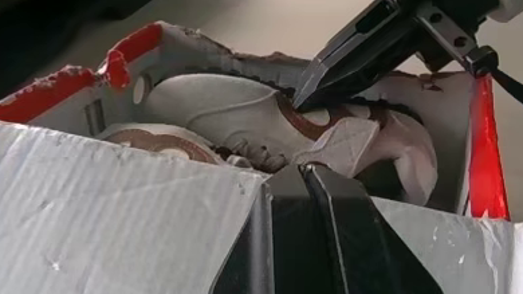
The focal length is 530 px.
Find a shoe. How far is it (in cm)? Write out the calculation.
Position in the image: (242, 116)
Edge pixels: (143, 100), (437, 164)
Size in pixels = sqrt((437 - 143)^2 + (164 - 100)^2) = 301 px
Physical size: about 14.3 cm
Distance = focal length * physical size / size in pixels = 530 * 14.3 / 301 = 25.2 cm
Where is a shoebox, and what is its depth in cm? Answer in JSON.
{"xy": [27, 263], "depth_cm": 13.7}
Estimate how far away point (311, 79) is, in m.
0.247
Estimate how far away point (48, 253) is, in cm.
13.8
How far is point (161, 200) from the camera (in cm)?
14.0
